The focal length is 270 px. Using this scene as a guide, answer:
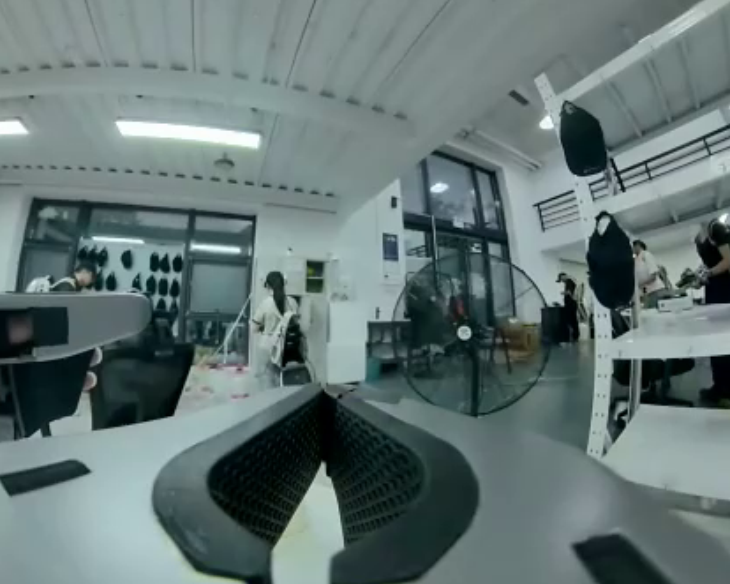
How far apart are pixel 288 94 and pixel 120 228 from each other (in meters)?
3.031

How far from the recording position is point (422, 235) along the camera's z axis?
4.985 meters

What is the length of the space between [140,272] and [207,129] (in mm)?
2409

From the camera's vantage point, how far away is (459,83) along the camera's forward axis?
165.5 centimetres

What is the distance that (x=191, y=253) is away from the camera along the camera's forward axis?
10.194 feet

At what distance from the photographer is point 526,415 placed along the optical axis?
201.0 centimetres

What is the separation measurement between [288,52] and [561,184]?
7.007 meters

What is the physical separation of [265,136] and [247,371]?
2.587 metres

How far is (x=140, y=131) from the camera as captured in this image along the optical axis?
1347 millimetres

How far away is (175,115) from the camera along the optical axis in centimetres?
167.3

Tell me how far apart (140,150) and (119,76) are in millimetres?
1272

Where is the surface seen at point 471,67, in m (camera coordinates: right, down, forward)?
(0.856, -1.610, 1.525)

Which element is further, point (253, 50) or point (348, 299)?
point (348, 299)

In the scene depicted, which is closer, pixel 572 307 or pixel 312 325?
pixel 312 325

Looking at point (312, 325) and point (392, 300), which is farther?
point (392, 300)

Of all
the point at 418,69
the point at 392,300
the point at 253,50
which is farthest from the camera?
the point at 392,300

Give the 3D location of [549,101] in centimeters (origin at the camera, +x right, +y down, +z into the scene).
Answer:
(69.8, -65.2, 73.5)

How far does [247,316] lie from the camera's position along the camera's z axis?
3.383 metres

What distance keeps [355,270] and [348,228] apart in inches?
26.04

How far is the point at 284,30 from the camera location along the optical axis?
113.4cm

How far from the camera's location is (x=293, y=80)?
5.123 ft

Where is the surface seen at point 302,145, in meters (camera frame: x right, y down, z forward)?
(-0.625, -1.514, 2.435)

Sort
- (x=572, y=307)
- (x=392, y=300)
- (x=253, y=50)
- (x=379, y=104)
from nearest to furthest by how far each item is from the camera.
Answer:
(x=253, y=50), (x=379, y=104), (x=392, y=300), (x=572, y=307)
